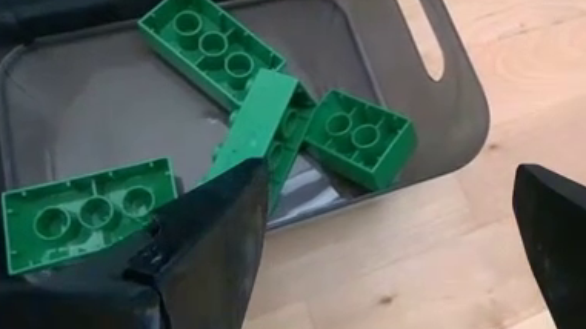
The green block @ (194, 33): lateral and vertical shift needed to align the TCP?
A) right 8.3 cm, up 0.8 cm
B) left 8.3 cm, up 0.8 cm
Answer: B
How far ahead of your fingertips is the green block @ (194, 33), counting only the way the gripper faces?
A) 13.3 cm
B) 6.5 cm
Answer: A
